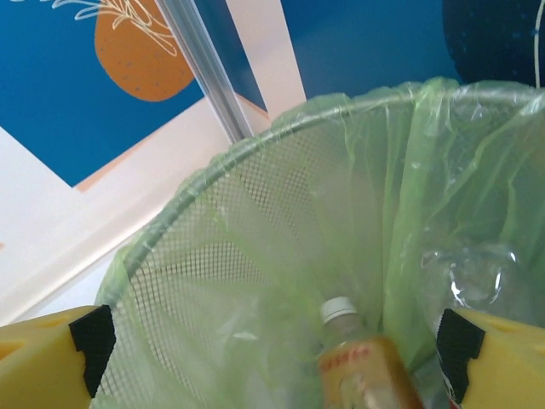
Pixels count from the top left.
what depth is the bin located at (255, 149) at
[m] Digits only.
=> 0.19
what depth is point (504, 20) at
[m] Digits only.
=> 0.15
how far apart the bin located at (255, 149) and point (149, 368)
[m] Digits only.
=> 0.12
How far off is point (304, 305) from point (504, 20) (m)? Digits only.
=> 0.22
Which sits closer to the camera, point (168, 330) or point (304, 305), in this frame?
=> point (168, 330)
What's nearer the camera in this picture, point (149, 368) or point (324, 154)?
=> point (149, 368)
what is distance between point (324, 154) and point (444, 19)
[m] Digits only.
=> 0.09
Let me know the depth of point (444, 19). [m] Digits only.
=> 0.17
